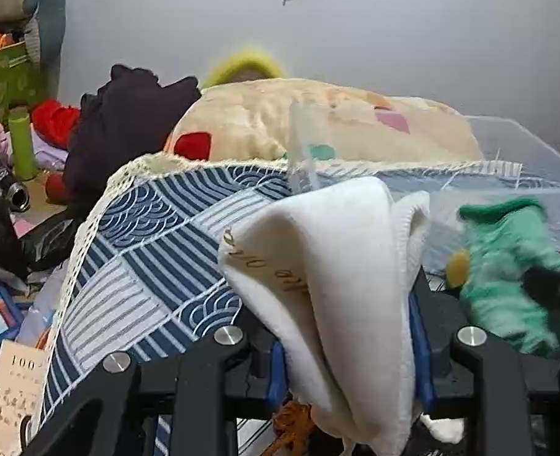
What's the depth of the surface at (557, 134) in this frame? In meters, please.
1.731
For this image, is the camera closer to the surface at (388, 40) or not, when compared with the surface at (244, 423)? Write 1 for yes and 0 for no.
0
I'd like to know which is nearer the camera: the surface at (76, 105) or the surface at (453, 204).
surface at (453, 204)
